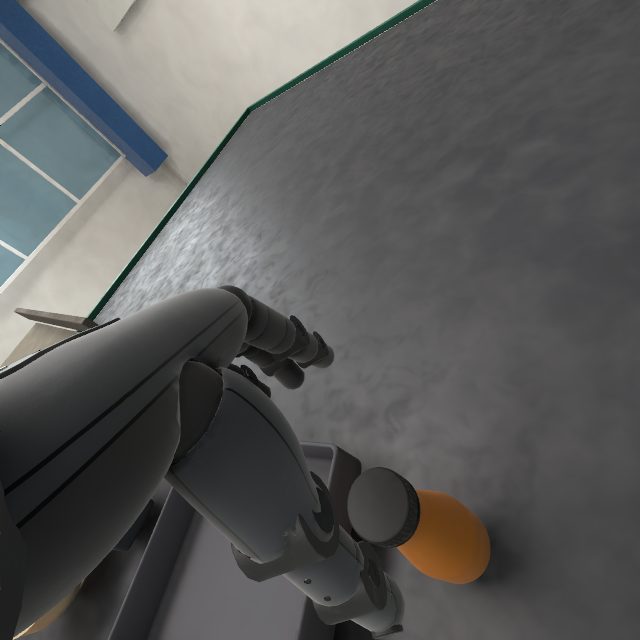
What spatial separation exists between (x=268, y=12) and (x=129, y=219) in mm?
2726

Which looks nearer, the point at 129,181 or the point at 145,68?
the point at 145,68

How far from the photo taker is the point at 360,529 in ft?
0.558

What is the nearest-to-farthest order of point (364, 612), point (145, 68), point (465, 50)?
1. point (364, 612)
2. point (465, 50)
3. point (145, 68)

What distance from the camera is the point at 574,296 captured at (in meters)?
0.317

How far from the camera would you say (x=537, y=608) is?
0.222m

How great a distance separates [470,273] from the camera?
1.297 feet

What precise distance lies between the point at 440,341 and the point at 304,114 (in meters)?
0.975

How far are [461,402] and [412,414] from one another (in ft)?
0.153

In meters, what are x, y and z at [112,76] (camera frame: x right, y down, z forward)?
(-2.080, -2.441, 3.579)

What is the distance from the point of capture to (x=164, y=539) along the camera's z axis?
362mm

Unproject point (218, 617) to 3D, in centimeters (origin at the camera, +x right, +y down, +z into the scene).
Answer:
(-8.8, 25.9, 31.1)

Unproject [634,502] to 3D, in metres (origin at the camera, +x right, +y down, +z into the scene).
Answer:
(0.197, 0.114, 0.224)

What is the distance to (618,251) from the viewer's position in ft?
1.039

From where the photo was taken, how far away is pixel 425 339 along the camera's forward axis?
1.247 feet

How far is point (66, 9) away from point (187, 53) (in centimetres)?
119.1

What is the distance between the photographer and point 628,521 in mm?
221

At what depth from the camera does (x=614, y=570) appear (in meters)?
0.213

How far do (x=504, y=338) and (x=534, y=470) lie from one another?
0.117 meters

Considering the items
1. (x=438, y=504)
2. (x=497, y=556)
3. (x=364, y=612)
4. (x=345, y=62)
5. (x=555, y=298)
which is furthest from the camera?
(x=345, y=62)

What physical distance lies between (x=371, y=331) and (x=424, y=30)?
0.904m

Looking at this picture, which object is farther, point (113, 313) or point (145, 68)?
point (145, 68)

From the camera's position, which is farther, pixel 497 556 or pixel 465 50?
pixel 465 50
